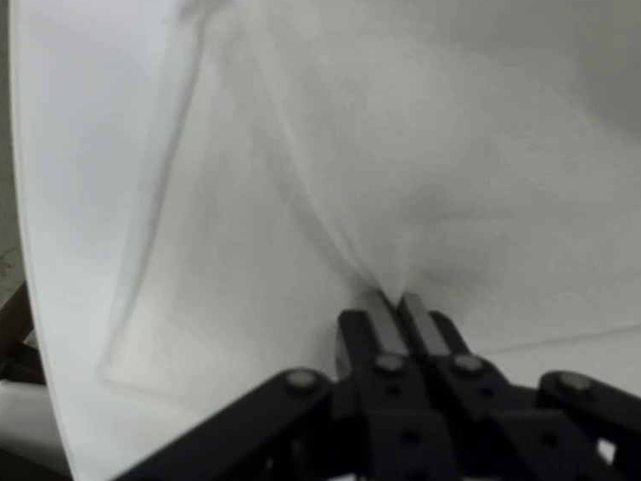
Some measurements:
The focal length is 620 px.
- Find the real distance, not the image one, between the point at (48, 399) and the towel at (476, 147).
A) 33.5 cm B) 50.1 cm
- B)
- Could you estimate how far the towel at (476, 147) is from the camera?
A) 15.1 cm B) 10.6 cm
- A)
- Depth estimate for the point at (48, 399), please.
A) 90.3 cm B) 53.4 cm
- B)
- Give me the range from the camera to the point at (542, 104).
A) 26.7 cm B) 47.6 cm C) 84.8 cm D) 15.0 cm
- D)
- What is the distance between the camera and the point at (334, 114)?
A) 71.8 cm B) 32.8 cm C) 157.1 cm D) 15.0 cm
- D)
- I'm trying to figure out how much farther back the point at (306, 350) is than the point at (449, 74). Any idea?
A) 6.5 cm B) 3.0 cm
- B)
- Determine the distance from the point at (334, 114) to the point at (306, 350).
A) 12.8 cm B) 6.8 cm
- B)
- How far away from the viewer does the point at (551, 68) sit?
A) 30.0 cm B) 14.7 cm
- B)
